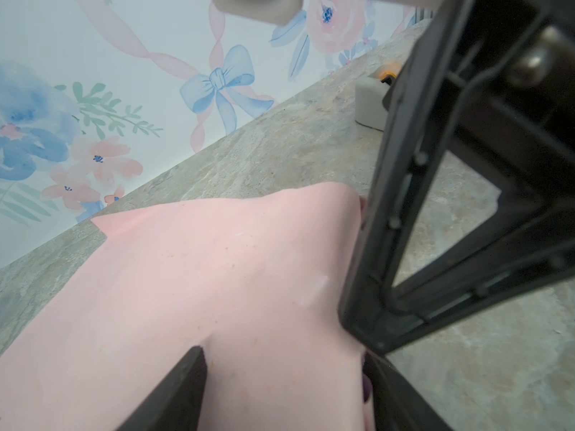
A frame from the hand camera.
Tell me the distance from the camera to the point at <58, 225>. 418 mm
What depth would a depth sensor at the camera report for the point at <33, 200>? 389 mm
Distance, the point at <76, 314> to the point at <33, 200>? 390 mm
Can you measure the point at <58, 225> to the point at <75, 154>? 126 mm
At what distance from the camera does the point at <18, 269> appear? 363 mm
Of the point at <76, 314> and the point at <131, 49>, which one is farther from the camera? the point at <131, 49>
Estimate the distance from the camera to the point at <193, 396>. 80 mm
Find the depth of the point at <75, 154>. 390 mm
